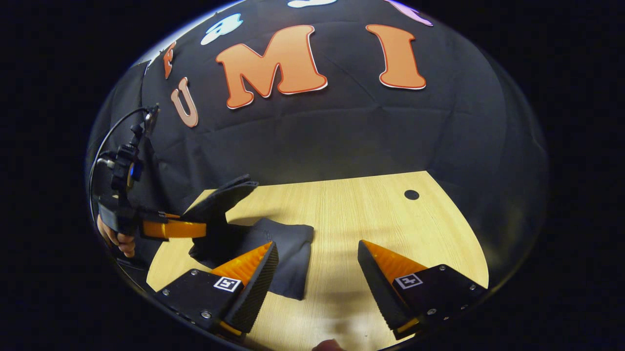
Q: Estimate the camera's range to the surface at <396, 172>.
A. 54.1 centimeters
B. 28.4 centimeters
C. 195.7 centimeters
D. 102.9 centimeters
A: A
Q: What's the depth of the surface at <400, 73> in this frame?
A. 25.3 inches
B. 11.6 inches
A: B
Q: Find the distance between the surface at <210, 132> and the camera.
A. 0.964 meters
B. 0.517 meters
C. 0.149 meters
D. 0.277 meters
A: B
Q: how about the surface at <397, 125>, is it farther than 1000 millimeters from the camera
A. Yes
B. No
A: B
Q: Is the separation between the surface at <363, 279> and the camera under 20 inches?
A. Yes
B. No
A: A
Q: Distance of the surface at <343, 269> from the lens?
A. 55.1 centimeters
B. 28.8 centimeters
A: B
